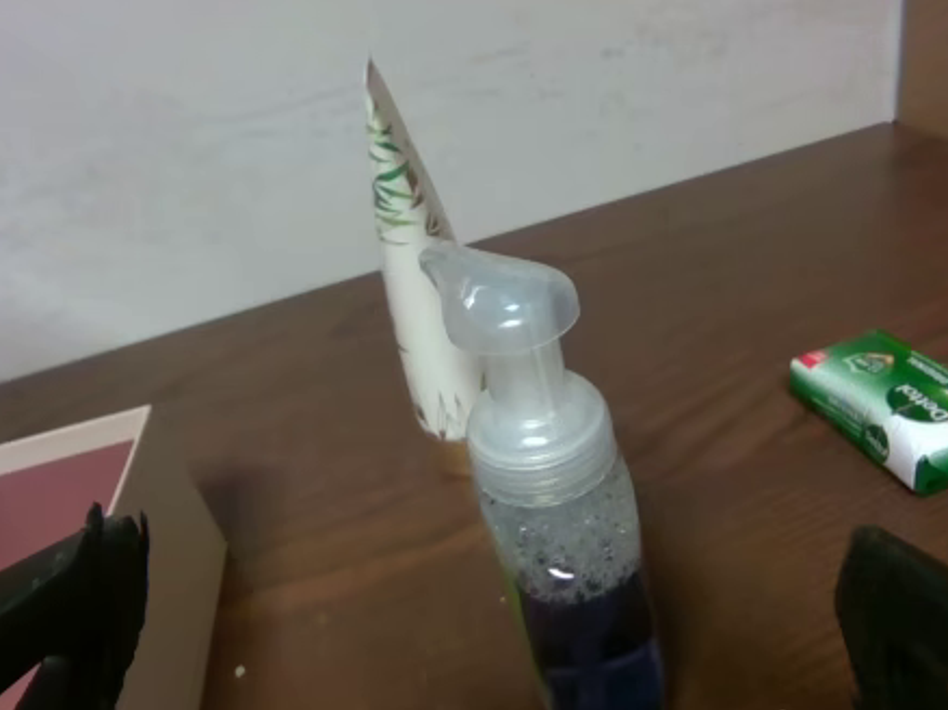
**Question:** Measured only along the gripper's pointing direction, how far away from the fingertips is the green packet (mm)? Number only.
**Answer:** 184

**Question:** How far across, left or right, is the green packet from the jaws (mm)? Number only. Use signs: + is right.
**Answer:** +186

